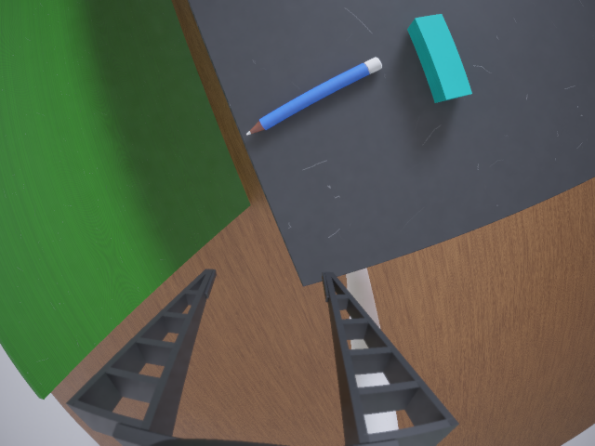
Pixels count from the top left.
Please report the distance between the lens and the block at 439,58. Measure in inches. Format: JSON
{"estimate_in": 7.7}
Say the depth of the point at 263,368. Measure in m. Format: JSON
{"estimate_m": 1.572}
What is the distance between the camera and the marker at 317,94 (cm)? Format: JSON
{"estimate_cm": 23.6}
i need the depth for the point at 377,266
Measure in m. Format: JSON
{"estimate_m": 1.297}
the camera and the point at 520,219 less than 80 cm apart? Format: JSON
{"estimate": false}
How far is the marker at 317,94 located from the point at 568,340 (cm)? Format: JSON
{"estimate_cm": 244.5}
